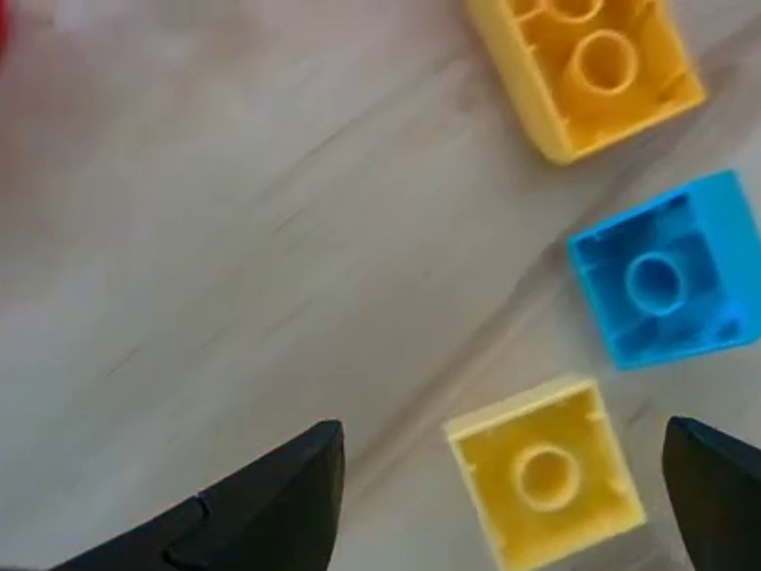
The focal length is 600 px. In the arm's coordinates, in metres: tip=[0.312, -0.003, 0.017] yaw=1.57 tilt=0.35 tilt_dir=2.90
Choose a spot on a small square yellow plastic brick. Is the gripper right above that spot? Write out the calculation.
Small square yellow plastic brick: pixel (553, 492)
Spot straight below the gripper: (498, 431)
Error right in the image: about 0.011 m
Error up in the image: about -0.012 m
Image right, in the arm's axes = (cos(yaw), sin(yaw)) = (cos(1.57), sin(1.57)) = (0.001, 1.000)
Image up, in the arm's axes = (-sin(yaw), cos(yaw)) = (-1.000, 0.001)
Move = error right * image right + error up * image up = 0.011 * (0.001, 1.000) + (-0.012) * (-1.000, 0.001) = (0.012, 0.011) m
Goal = tip + move = (0.312, -0.003) + (0.012, 0.011) = (0.324, 0.008) m
Length of the move = sqrt(0.012^2 + 0.011^2) = 0.016 m
Lined up (within 0.02 m)? 0.016 < 0.02, so yes
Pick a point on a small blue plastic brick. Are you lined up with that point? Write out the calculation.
Small blue plastic brick: pixel (673, 267)
Spot straight below the gripper: (498, 431)
Error right in the image: about 0.034 m
Error up in the image: about 0.033 m
Image right, in the arm's axes = (cos(yaw), sin(yaw)) = (cos(1.57), sin(1.57)) = (0.001, 1.000)
Image up, in the arm's axes = (-sin(yaw), cos(yaw)) = (-1.000, 0.001)
Move = error right * image right + error up * image up = 0.034 * (0.001, 1.000) + 0.033 * (-1.000, 0.001) = (-0.033, 0.034) m
Goal = tip + move = (0.312, -0.003) + (-0.033, 0.034) = (0.279, 0.031) m
Length of the move = sqrt((-0.033)^2 + 0.034^2) = 0.047 m
Lined up (within 0.02 m)? 0.047 >= 0.02, so no
